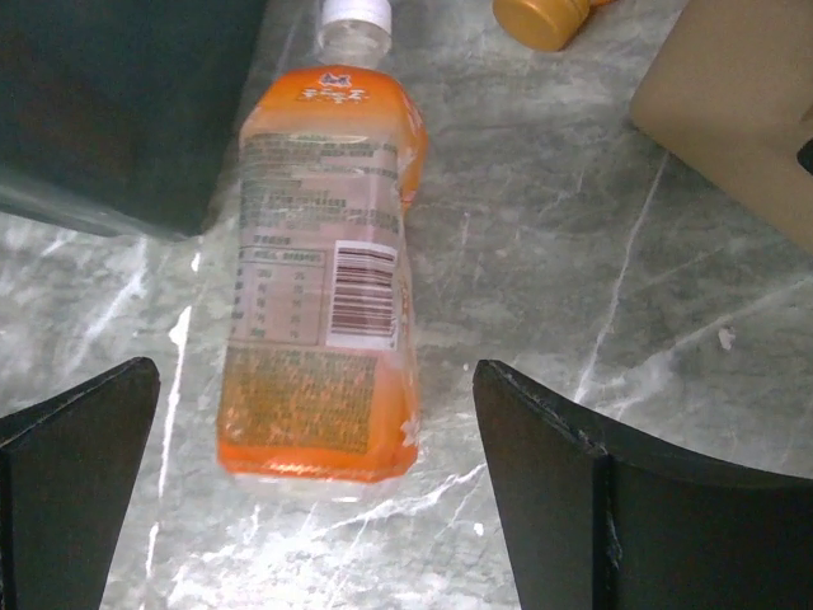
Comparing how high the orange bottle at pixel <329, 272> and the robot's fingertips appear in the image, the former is higher.
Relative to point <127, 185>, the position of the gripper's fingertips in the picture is lower.
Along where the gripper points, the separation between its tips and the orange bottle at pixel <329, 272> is 33 millimetres.
